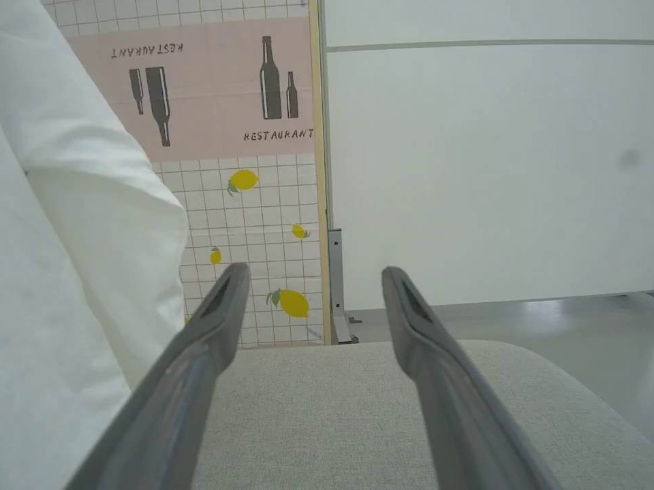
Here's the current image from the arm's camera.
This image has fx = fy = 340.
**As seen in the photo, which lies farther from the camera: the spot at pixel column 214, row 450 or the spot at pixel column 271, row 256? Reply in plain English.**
The spot at pixel column 271, row 256 sits farther back.

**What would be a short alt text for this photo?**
Gripper fingers facing a patterned panel and white board

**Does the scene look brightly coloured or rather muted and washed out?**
Rather muted and washed out

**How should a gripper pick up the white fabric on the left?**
Pinch a fold gently and lift

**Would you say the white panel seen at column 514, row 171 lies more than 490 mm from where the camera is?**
Yes

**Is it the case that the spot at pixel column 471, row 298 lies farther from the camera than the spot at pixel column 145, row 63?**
Yes

